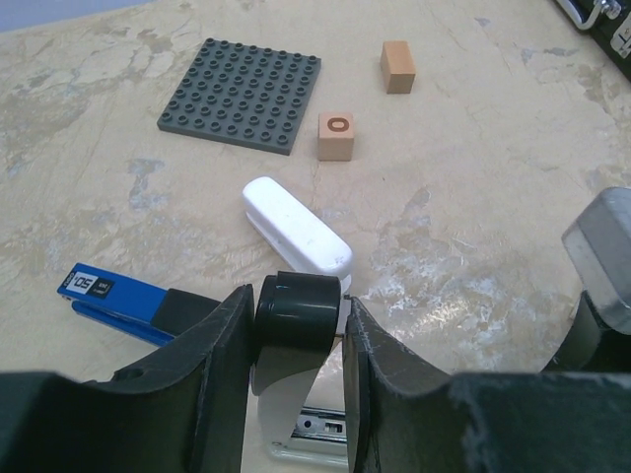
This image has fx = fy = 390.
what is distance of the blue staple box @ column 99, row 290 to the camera 24.5 cm
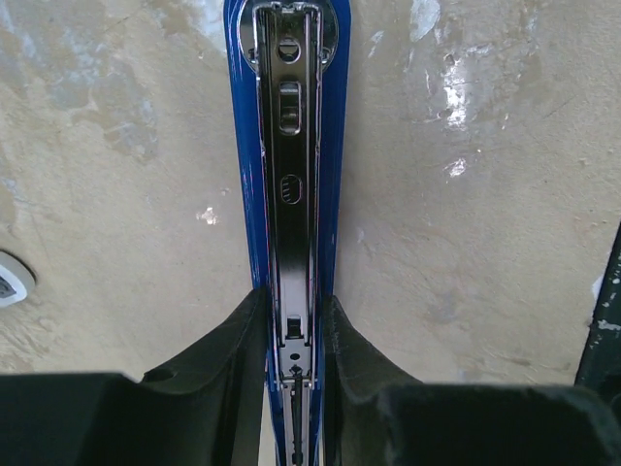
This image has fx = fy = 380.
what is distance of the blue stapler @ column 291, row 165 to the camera 11.3 cm
